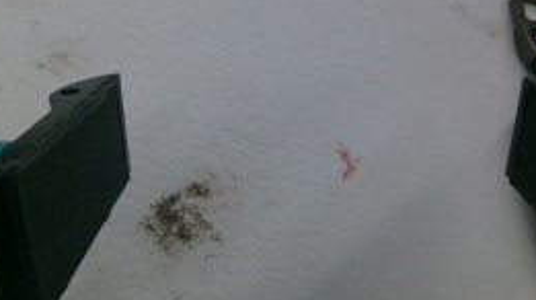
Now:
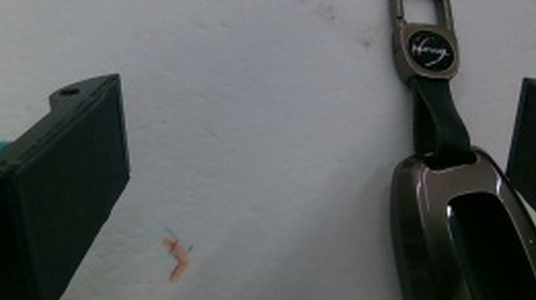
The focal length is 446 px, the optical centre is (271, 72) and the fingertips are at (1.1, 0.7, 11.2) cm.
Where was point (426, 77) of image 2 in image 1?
out of view
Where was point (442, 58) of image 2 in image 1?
out of view
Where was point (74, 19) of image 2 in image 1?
out of view
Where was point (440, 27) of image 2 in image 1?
out of view
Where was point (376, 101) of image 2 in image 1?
[504, 75]
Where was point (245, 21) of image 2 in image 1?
[394, 7]
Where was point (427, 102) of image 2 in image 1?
out of view
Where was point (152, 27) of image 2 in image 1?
[323, 2]
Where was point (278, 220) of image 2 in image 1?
[427, 150]
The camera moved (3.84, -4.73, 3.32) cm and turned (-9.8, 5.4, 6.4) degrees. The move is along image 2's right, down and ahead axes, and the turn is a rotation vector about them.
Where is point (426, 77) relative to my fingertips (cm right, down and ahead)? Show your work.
Same point in image 1: out of view, so can't triangulate
Depth ≈ 14.2 cm
Right of the camera = (x − centre x) × depth ÷ focal length = (426 − 271) × 14.2 ÷ 446 = 4.9 cm
Down from the camera = (y − centre y) × depth ÷ focal length = (77 − 72) × 14.2 ÷ 446 = 0.2 cm
From the fingertips = (right, down, depth) − fingertips = (4.9, 0.2, 14.2) − (1.1, 0.7, 11.2) = (3.8, -0.5, 3.0) cm
Between the fingers? no
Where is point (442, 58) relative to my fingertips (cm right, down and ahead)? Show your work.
Same point in image 1: out of view, so can't triangulate
Depth ≈ 14.6 cm
Right of the camera = (x − centre x) × depth ÷ focal length = (442 − 271) × 14.6 ÷ 446 = 5.6 cm
Down from the camera = (y − centre y) × depth ÷ focal length = (58 − 72) × 14.6 ÷ 446 = -0.5 cm
From the fingertips = (right, down, depth) − fingertips = (5.6, -0.5, 14.6) − (1.1, 0.7, 11.2) = (4.5, -1.2, 3.4) cm
Between the fingers? no
